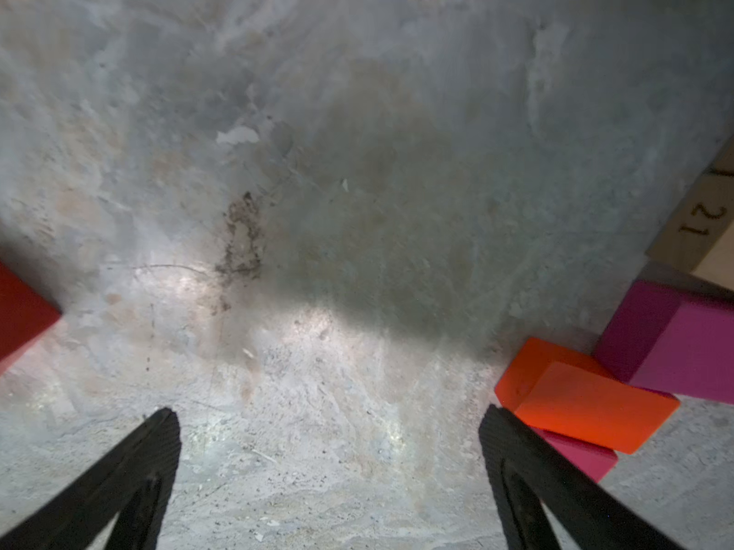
> Looking across the image horizontally, which side of the pink cube at (596, 459) are the gripper fingers on?
Left.
> In the camera view, which way is the orange block at (556, 386) from the wooden block at (678, 342): left or right?
Left.
> Considering only the vertical axis of the image, is the wooden block at (678, 342) down or up from the pink cube at (596, 459)?
Up.
